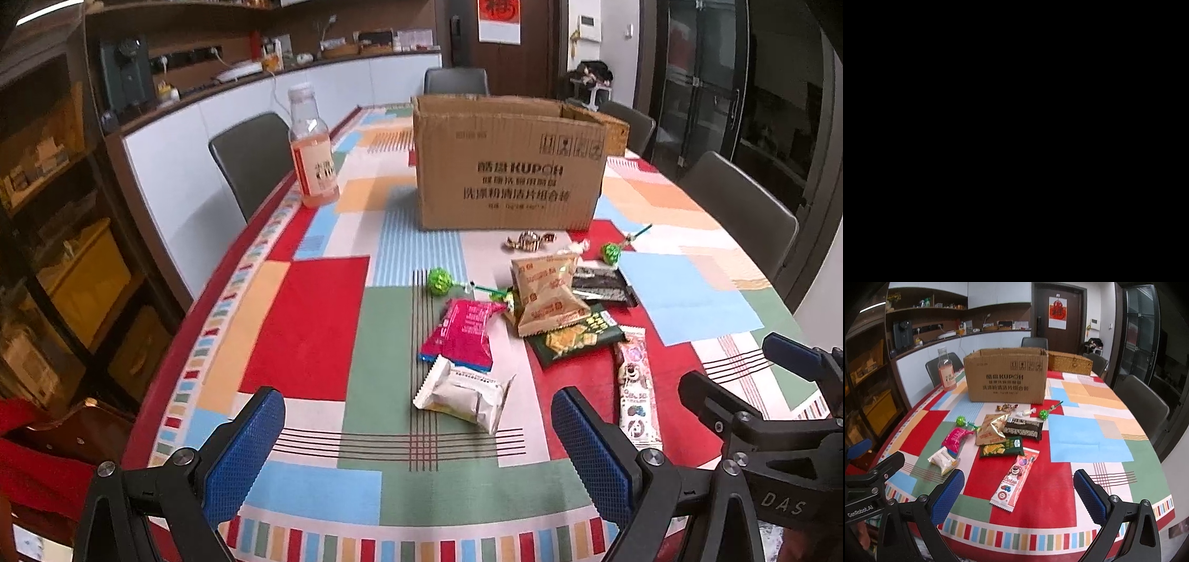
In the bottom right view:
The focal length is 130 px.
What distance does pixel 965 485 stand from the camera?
20.8 cm

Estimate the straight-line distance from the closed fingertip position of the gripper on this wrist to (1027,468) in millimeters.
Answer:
102

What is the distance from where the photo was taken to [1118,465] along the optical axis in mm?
228

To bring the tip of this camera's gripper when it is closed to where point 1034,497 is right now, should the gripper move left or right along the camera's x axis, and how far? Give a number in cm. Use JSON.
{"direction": "right", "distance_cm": 2.4}

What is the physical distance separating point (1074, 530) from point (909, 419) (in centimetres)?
54.7

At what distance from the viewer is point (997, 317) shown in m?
1.669

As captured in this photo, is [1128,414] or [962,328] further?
[962,328]

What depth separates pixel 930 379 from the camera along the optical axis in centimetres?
100.1

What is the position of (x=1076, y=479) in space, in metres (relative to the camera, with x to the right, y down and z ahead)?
(0.049, 0.041, 0.100)

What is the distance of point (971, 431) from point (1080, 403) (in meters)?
0.351

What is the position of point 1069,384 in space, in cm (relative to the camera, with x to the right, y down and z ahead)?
(22.0, -20.1, 52.7)

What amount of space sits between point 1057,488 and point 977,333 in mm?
2347

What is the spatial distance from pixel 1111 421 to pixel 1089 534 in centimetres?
33.2

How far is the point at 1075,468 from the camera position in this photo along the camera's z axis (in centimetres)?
23.3

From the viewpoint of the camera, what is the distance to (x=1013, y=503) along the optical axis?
179 mm

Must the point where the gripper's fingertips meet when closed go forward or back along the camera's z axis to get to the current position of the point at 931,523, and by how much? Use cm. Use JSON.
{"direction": "back", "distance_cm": 8.6}

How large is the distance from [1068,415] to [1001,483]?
261mm

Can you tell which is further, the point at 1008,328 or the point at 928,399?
the point at 1008,328

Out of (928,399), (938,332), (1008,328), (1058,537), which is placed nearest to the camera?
(1058,537)

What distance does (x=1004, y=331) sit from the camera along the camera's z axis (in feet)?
5.408

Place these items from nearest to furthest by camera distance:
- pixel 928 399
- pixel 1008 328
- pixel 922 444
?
pixel 922 444, pixel 928 399, pixel 1008 328

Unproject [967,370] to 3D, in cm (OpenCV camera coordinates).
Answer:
(-14.8, -17.1, 32.9)

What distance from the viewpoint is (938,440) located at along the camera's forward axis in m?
0.289

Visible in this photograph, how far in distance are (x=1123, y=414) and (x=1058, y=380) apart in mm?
317

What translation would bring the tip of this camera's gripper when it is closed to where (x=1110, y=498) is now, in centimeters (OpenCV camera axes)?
(5.7, 0.7, -6.9)

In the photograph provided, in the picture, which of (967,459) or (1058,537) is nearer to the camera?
(1058,537)

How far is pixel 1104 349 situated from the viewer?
1.552m
